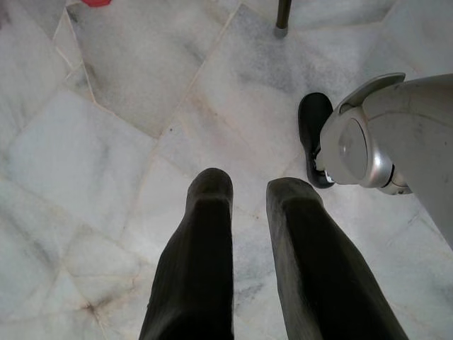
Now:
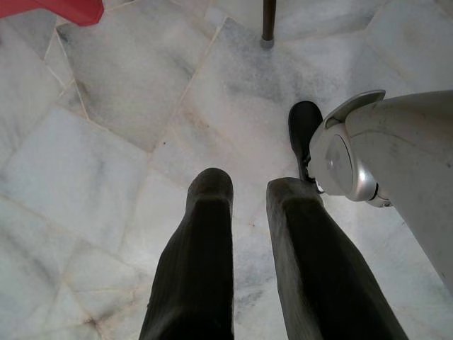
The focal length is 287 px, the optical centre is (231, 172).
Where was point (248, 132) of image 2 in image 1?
[256, 122]
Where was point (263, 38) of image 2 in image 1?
[277, 26]
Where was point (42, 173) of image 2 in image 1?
[46, 156]
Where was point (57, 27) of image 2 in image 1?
[67, 7]
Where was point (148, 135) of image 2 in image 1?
[155, 121]
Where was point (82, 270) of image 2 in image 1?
[82, 255]
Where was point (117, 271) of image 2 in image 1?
[118, 258]
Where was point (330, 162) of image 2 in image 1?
[343, 148]
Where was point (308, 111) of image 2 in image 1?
[319, 103]
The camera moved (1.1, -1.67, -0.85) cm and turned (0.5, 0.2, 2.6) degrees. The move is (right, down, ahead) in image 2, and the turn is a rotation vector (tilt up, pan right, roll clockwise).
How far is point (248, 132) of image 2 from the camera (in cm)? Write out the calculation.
In image 1: (256, 122)
Lens distortion: small
Without the rotation = (256, 122) rotated by (-0.5, -0.2, -2.6) degrees = (253, 124)
Parallax in y = 124 − 132 = -8 px, too small to triangulate
Depth by eye ≈ 62.5 cm
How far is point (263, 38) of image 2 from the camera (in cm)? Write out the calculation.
In image 1: (277, 26)
Lens distortion: small
Without the rotation = (277, 26) rotated by (-0.5, -0.2, -2.6) degrees = (269, 27)
Parallax in y = 27 − 38 = -11 px
Pixels from centre = 27 − 172 = -145 px
Depth = (focal length × move down − pixels from centre × move ahead) ÷ parallax = (287 × (-1.67) − (-145) × (-0.85)) ÷ (-11) = (-479.29 − 123.25) ÷ (-11) = -602.54 ÷ (-11) = 54.8 cm
